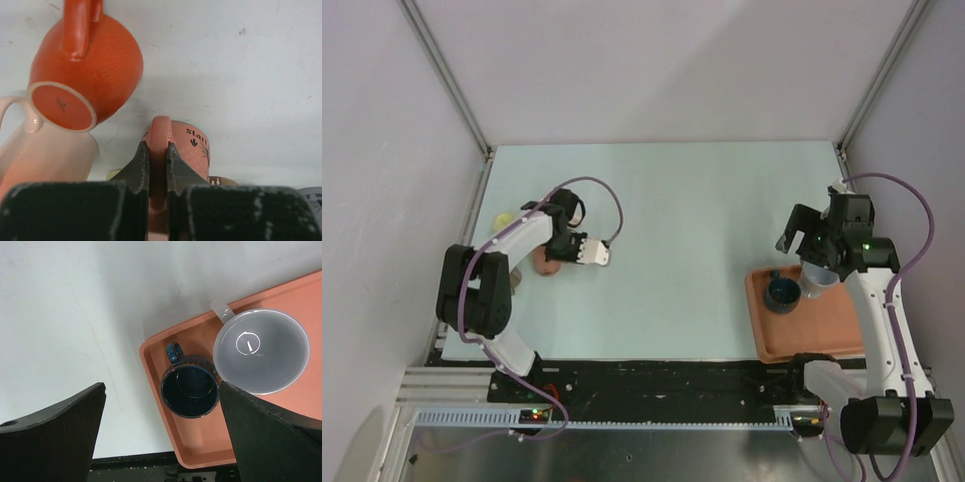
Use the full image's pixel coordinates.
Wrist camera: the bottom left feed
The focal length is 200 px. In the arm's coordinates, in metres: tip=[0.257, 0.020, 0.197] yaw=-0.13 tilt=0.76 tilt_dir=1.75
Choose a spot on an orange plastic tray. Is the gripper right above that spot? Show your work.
Orange plastic tray: at (304, 404)
Spot straight below the gripper: (186, 361)
Gap right in the picture ≈ 0.163 m
Gap up in the picture ≈ -0.068 m
Picture right, in the arm's axes = (cos(yaw), sin(yaw)) = (cos(-0.13), sin(-0.13)) = (0.992, -0.130)
Picture up, in the arm's axes = (-sin(yaw), cos(yaw)) = (0.130, 0.992)
Move = gap right * picture right + gap up * picture up = 0.163 * (0.992, -0.130) + (-0.068) * (0.130, 0.992) = (0.153, -0.089) m
Goal = tip + move = (0.257, 0.020) + (0.153, -0.089) = (0.410, -0.069) m
Distance to move = sqrt(0.153^2 + (-0.089)^2) = 0.177 m
Lined up (within 0.02 m)? 0.177 >= 0.02, so no
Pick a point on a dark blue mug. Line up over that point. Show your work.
Dark blue mug: at (190, 390)
Spot straight below the gripper: (186, 361)
Gap right in the picture ≈ -0.002 m
Gap up in the picture ≈ -0.054 m
Picture right, in the arm's axes = (cos(yaw), sin(yaw)) = (cos(-0.13), sin(-0.13)) = (0.992, -0.130)
Picture up, in the arm's axes = (-sin(yaw), cos(yaw)) = (0.130, 0.992)
Move = gap right * picture right + gap up * picture up = -0.002 * (0.992, -0.130) + (-0.054) * (0.130, 0.992) = (-0.009, -0.053) m
Goal = tip + move = (0.257, 0.020) + (-0.009, -0.053) = (0.248, -0.033) m
Distance to move = sqrt((-0.009)^2 + (-0.053)^2) = 0.054 m
Lined up to begin with (within 0.02 m)? 0.054 >= 0.02, so no
